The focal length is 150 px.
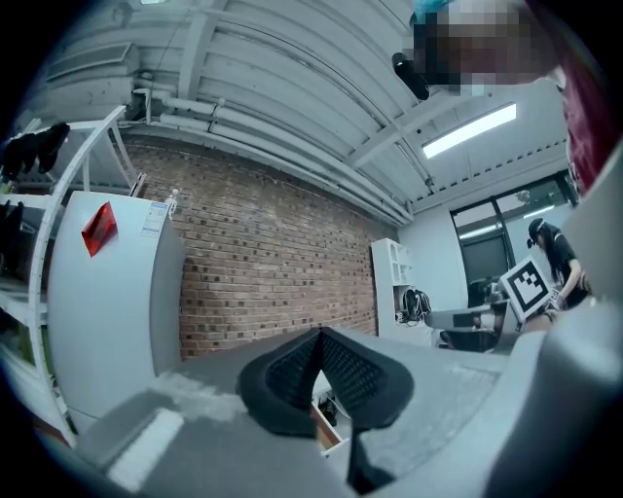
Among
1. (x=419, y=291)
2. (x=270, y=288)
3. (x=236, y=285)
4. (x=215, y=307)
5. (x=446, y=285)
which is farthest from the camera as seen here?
(x=446, y=285)

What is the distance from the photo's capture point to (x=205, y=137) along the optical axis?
3.357 ft

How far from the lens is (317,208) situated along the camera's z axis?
5.473ft

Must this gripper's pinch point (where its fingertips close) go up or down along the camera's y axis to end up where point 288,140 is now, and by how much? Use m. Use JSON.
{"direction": "up", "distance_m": 1.015}

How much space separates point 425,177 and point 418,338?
2.357 metres

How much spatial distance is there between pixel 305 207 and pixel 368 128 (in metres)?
1.161

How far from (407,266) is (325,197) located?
165.6 cm

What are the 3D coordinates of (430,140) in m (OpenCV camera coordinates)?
(1.158, -1.085, 1.017)

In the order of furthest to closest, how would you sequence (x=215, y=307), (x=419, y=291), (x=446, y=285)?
1. (x=446, y=285)
2. (x=419, y=291)
3. (x=215, y=307)

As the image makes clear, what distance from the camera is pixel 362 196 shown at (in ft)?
6.317

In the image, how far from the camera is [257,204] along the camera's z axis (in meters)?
1.249

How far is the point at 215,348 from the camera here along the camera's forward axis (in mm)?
780

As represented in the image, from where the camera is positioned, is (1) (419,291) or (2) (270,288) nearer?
(2) (270,288)

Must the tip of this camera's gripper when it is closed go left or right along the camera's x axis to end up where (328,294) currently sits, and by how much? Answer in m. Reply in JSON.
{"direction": "right", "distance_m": 0.141}

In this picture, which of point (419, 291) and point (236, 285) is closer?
point (236, 285)

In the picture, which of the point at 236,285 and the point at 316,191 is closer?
the point at 236,285

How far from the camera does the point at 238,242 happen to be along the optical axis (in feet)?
3.529

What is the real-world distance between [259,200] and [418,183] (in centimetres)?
249.4

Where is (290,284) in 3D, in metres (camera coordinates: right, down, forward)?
(-0.201, 0.302, 1.239)

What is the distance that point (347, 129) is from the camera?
134.2cm

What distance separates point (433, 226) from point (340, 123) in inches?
92.06

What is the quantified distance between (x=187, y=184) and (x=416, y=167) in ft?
9.102

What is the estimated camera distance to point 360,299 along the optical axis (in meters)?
1.700

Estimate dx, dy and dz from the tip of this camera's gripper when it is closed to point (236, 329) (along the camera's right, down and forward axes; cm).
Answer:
(-56.3, 51.6, 79.1)

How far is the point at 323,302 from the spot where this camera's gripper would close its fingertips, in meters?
1.361

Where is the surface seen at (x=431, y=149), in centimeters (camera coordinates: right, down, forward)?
(119.0, -101.8, 106.8)

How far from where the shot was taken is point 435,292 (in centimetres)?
203.0
